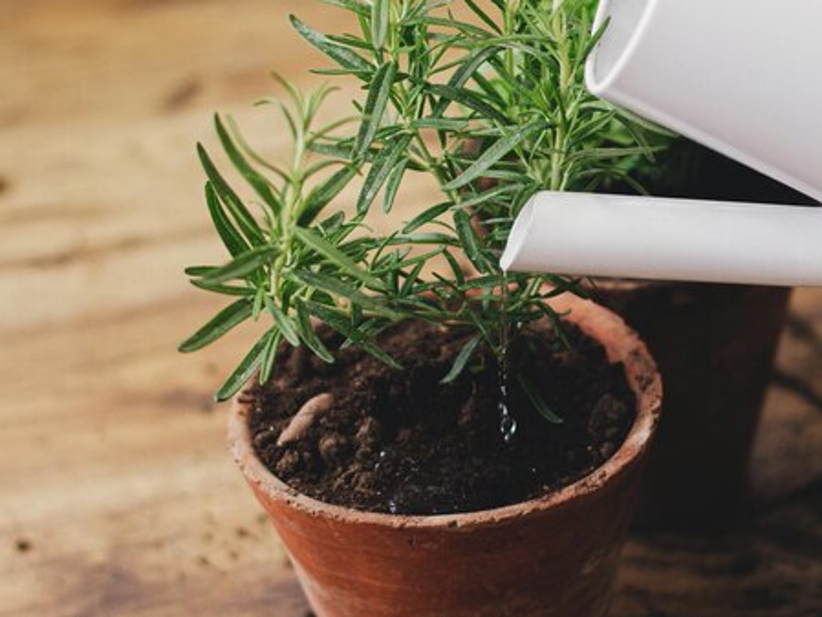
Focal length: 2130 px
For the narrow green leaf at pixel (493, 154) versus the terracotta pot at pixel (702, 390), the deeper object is the terracotta pot.
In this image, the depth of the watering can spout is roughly 561 millimetres.
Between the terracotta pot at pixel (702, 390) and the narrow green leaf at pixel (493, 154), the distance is 161 millimetres.
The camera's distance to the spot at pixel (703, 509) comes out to 718 millimetres.
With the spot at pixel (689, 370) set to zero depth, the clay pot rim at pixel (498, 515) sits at -122 millimetres.
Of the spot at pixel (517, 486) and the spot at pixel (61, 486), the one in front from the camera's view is the spot at pixel (517, 486).
